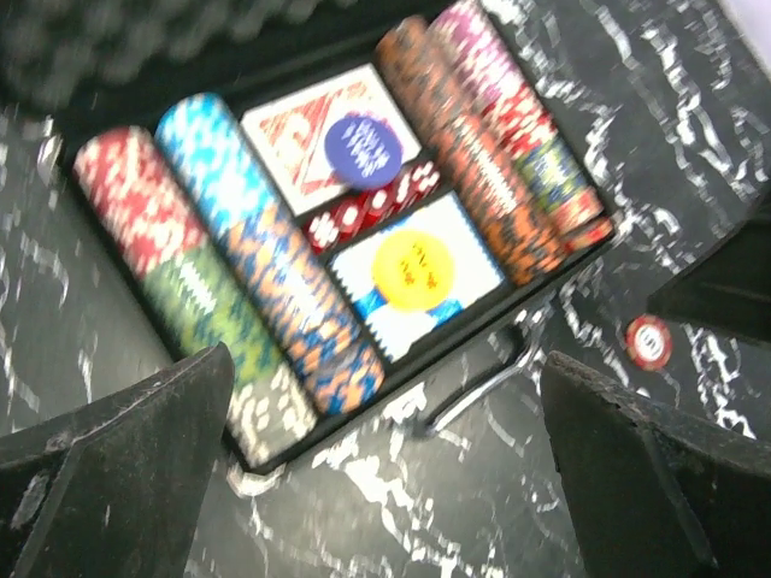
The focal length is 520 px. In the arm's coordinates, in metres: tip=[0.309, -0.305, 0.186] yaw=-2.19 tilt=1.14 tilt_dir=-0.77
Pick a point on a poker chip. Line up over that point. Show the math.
Poker chip: at (649, 342)
Spot straight below the gripper: (305, 384)
Gap right in the picture ≈ 0.261 m
Gap up in the picture ≈ 0.039 m
Picture right, in the arm's axes = (cos(yaw), sin(yaw)) = (cos(-2.19), sin(-2.19)) = (-0.580, -0.814)
Picture up, in the arm's axes = (-sin(yaw), cos(yaw)) = (0.814, -0.580)
Move = gap right × picture right + gap up × picture up = 0.261 × (-0.580, -0.814) + 0.039 × (0.814, -0.580) = (-0.120, -0.235) m
Goal = tip + move = (0.309, -0.305) + (-0.120, -0.235) = (0.189, -0.540) m
Length of the move = √((-0.120)² + (-0.235)²) = 0.264 m
Lined up before the move (within 0.02 m)? 0.264 ≥ 0.02, so no
